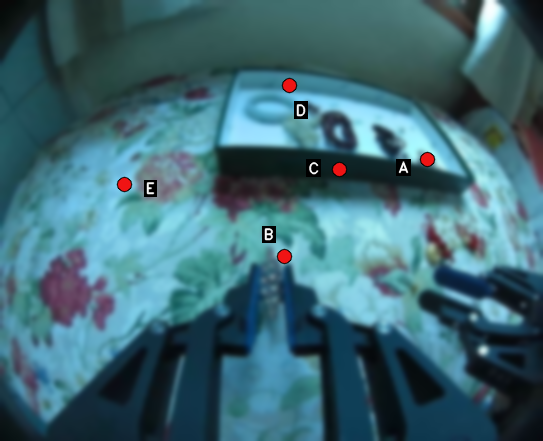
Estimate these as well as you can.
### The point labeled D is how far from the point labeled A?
about 0.237 m

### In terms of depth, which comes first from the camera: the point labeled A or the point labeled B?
the point labeled B

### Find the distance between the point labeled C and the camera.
about 0.179 m

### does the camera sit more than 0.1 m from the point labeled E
yes

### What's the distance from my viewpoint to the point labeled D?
about 0.287 m

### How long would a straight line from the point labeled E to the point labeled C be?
about 0.213 m

